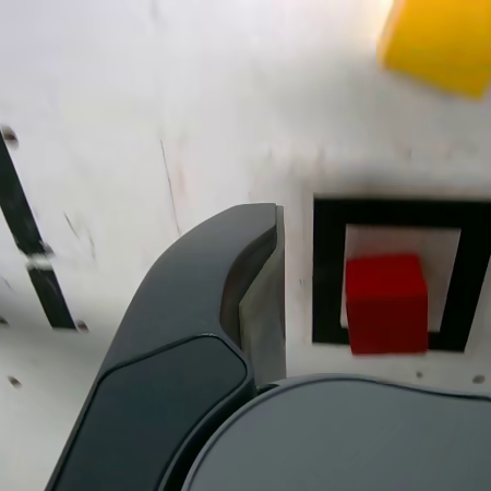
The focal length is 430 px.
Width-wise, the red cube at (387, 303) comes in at 3.9 centimeters.
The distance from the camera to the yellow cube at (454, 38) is 14.9 centimeters.
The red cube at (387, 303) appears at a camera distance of 21.0 centimeters.
